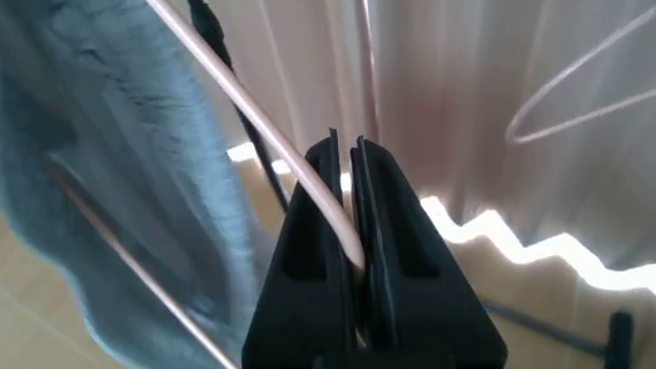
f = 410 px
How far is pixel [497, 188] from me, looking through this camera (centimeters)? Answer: 101.9cm
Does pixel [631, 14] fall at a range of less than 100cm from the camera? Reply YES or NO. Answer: YES
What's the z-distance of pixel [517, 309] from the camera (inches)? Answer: 39.3in
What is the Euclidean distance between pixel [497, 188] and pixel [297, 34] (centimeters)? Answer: 61.4cm
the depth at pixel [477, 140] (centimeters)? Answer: 89.1cm
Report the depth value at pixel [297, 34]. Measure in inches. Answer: 30.7in
